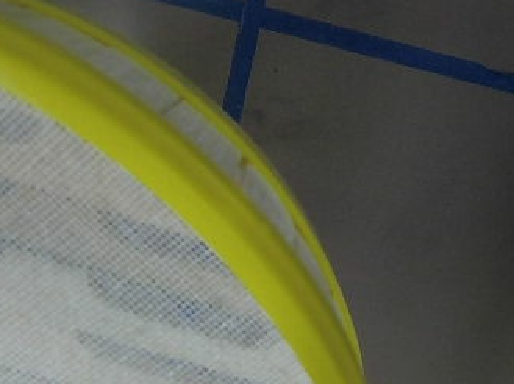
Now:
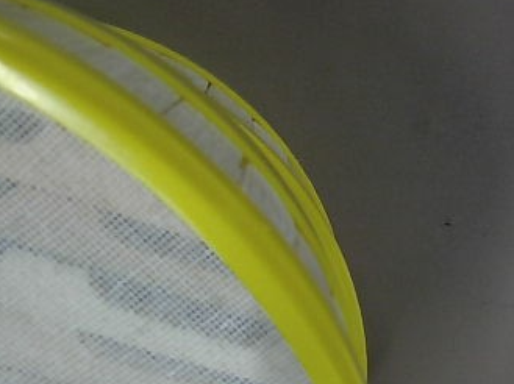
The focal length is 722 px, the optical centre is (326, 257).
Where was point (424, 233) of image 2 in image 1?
hidden
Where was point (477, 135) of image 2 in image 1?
hidden
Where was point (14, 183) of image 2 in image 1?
moved
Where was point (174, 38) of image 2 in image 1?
out of view
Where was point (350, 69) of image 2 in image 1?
out of view
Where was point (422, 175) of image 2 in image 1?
hidden
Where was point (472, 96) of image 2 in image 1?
hidden
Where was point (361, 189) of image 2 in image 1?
out of view
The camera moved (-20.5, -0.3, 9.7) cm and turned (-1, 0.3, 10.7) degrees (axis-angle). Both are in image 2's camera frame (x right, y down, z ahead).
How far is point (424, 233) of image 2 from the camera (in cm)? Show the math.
Match in image 1: hidden, so can't triangulate
Estimated depth ≈ 27.5 cm
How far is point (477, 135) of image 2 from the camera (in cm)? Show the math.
Match in image 1: hidden, so can't triangulate
Estimated depth ≈ 26.4 cm
